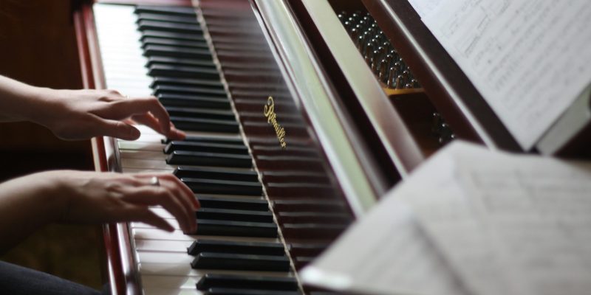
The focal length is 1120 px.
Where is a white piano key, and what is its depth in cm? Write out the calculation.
Pixel: (196, 273)
Edges: (139, 267), (292, 274)
Apparent size = sqrt((292 - 139)^2 + (274 - 267)^2) = 153 px
Actual size ≈ 14.6 cm
Distance = focal length * actual size / apparent size = 1120 * 14.6 / 153 = 106.9 cm
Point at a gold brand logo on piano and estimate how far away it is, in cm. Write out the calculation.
Pixel: (274, 122)
Edges: (267, 99), (284, 147)
Apparent size = sqrt((284 - 267)^2 + (147 - 99)^2) = 51 px
Actual size ≈ 5.5 cm
Distance = focal length * actual size / apparent size = 1120 * 5.5 / 51 = 120.8 cm
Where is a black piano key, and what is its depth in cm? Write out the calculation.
Pixel: (240, 262)
Edges: (193, 260), (289, 263)
Apparent size = sqrt((289 - 193)^2 + (263 - 260)^2) = 96 px
Actual size ≈ 9.1 cm
Distance = focal length * actual size / apparent size = 1120 * 9.1 / 96 = 106.2 cm
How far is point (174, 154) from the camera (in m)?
1.229
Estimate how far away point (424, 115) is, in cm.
117.7
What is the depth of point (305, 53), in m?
1.132
